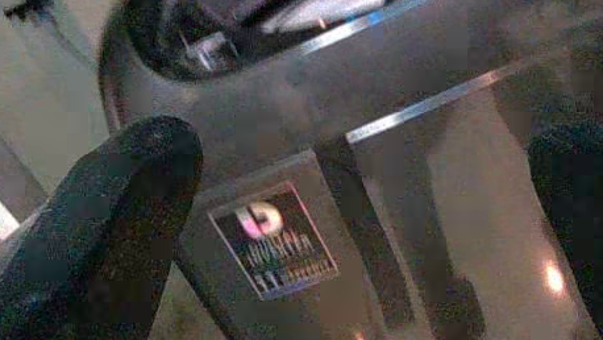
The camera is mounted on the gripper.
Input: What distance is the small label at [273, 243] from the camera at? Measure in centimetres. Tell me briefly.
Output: From the lens, the small label at [273, 243] is about 28.2 centimetres away.
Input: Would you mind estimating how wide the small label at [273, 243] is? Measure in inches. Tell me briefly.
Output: The small label at [273, 243] has a width of 1.9 inches.
